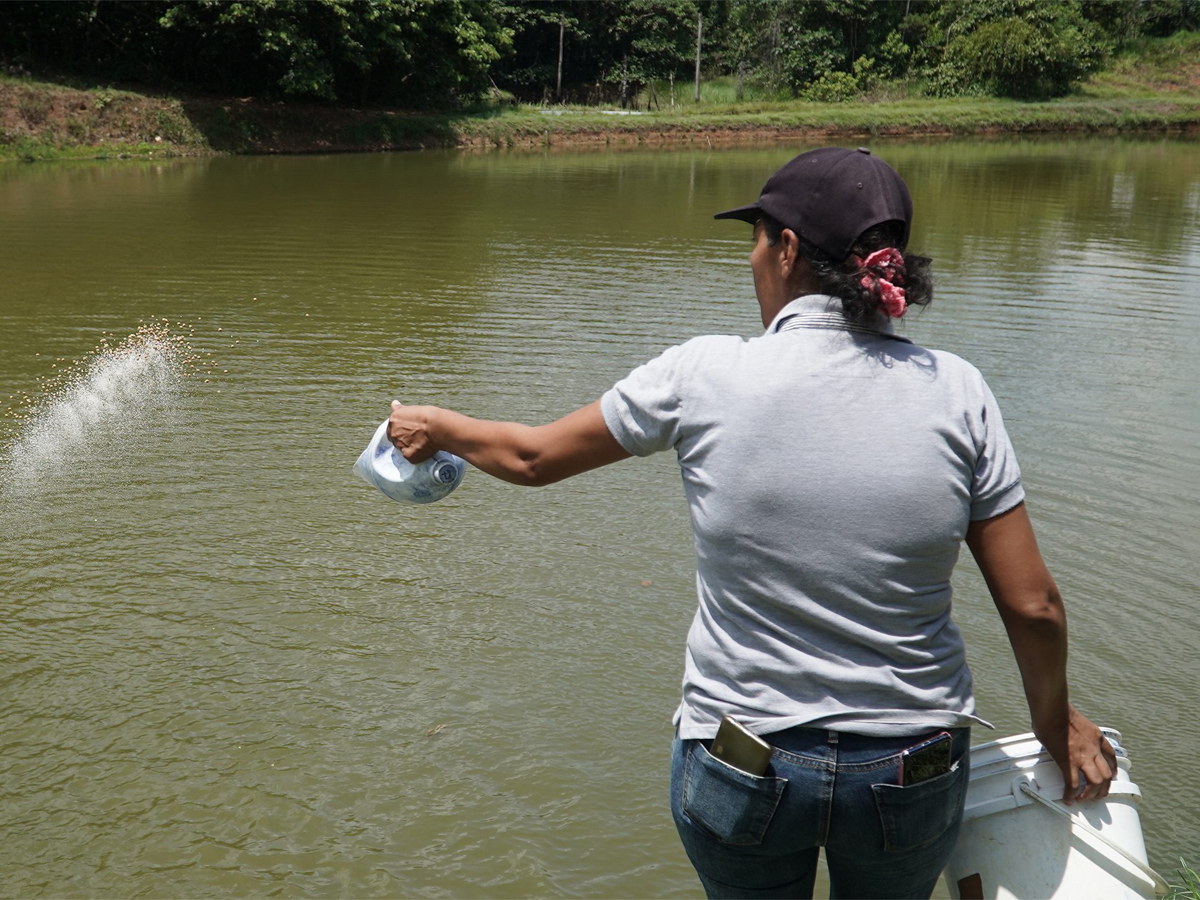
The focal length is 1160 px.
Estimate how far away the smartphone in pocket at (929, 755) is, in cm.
172.2
